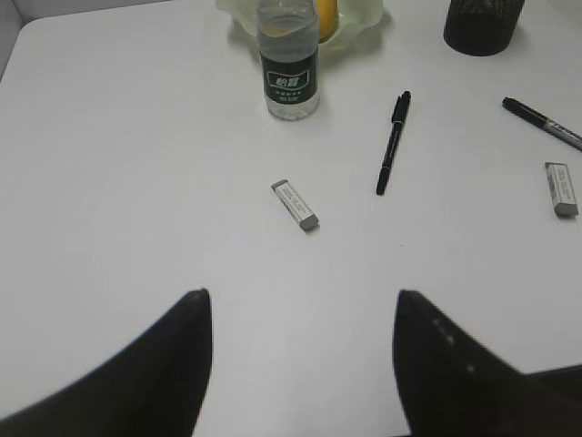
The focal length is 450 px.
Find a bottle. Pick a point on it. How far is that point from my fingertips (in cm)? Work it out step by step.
Where the fingertips would meet: at (299, 319), depth ≈ 12.0 cm
Bottle: at (287, 22), depth ≈ 40.5 cm
Forward = object depth − fingertip depth = 40.5 − 12.0 = 28.5 cm
Right of the fingertips ≈ -0.6 cm
Down from the fingertips ≈ -19.3 cm
Distance = √(forward² + right² + down²) = √(28.5² + (-0.6)² + (-19.3)²) = 34.4 cm
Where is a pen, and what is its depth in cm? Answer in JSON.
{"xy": [401, 109], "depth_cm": 47.3}
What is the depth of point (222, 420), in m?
0.313
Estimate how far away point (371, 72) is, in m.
0.527
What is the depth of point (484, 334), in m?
0.338
